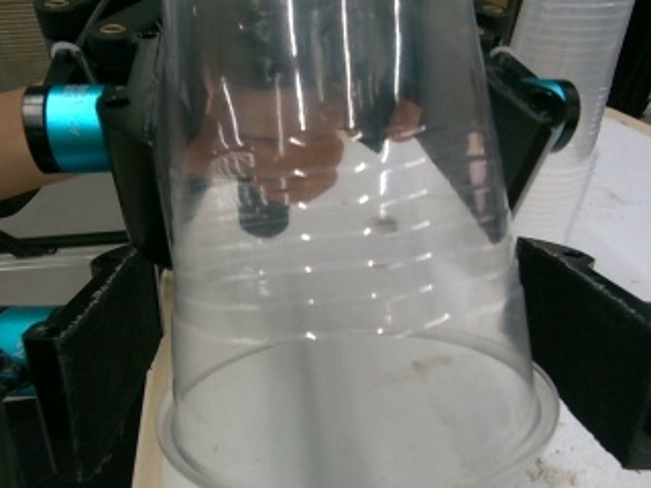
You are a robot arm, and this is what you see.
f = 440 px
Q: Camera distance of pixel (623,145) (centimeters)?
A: 50 centimeters
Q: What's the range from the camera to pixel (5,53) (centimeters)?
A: 229 centimeters
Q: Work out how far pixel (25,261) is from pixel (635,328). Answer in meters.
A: 1.81 meters
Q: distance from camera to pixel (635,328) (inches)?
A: 3 inches
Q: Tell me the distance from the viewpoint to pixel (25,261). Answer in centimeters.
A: 149 centimeters
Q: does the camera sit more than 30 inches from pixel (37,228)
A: yes
